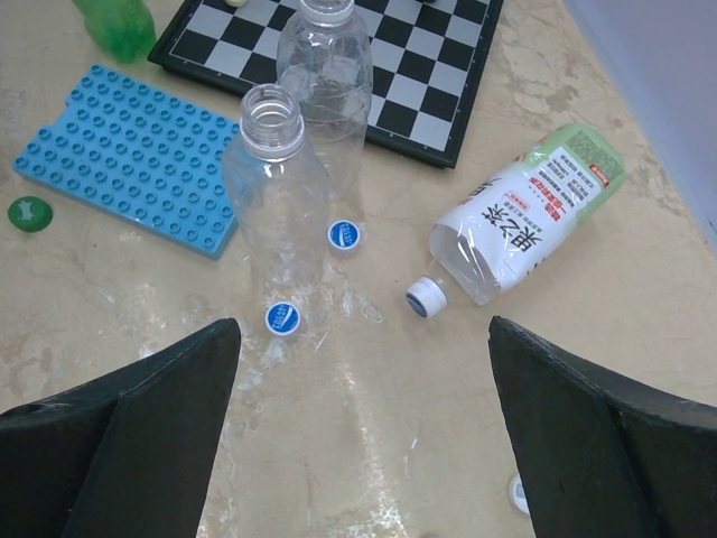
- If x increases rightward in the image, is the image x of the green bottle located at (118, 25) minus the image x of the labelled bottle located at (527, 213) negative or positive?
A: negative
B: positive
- A
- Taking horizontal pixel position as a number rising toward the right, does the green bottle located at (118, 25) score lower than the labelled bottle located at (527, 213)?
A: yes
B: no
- A
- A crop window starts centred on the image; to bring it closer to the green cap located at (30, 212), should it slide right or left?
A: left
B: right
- A
